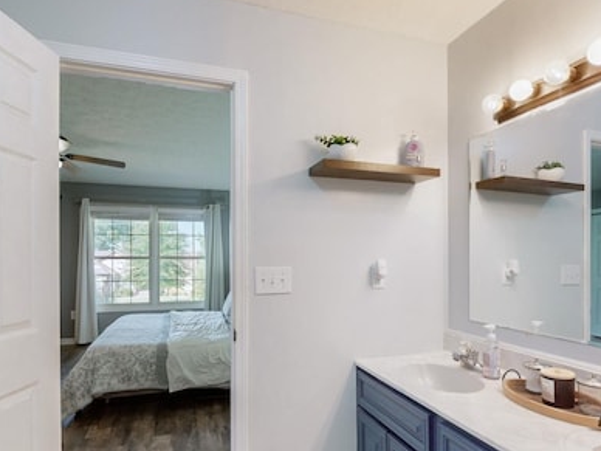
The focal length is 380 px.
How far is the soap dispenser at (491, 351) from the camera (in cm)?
161.3
